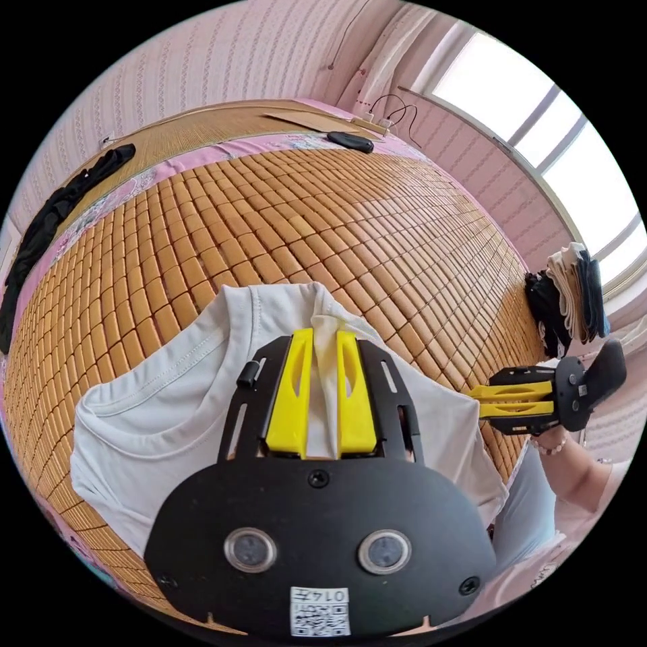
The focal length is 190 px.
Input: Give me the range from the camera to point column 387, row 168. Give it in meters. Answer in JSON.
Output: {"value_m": 0.363}
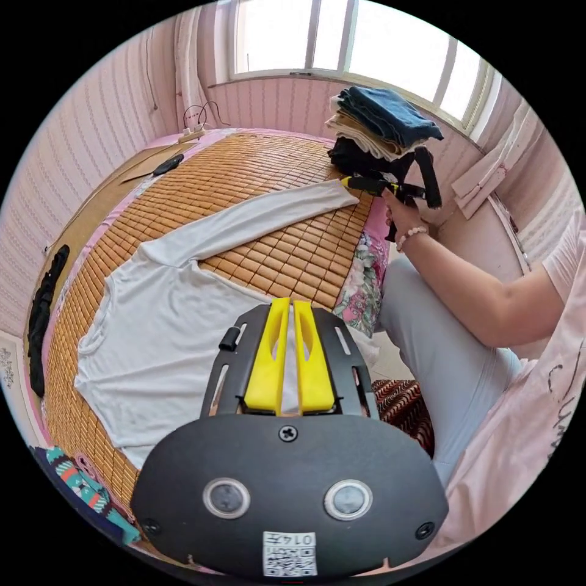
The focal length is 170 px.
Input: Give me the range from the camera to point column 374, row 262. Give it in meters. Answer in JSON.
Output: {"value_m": 0.335}
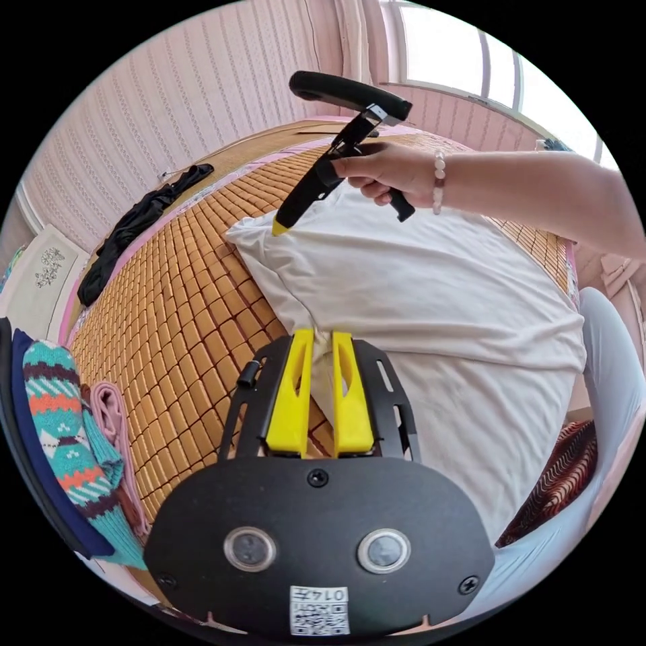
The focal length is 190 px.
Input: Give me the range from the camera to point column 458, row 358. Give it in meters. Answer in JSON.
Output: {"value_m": 0.154}
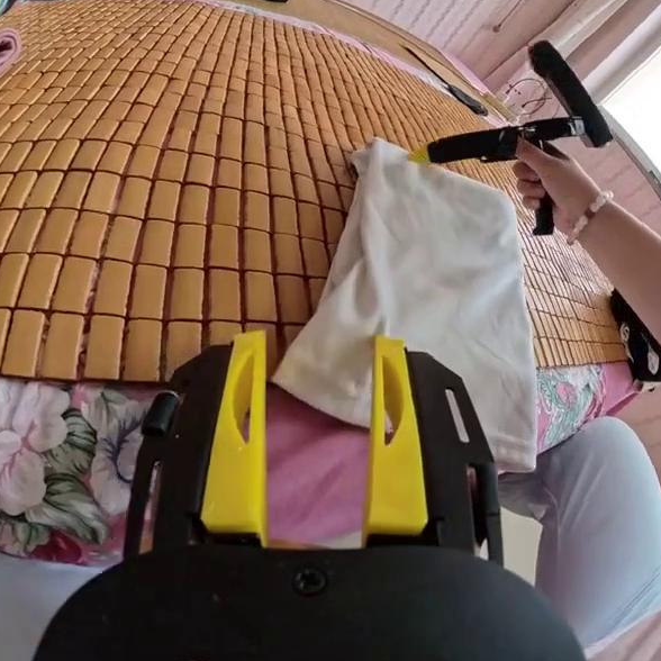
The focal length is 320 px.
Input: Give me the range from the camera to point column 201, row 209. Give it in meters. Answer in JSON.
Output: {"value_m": 0.203}
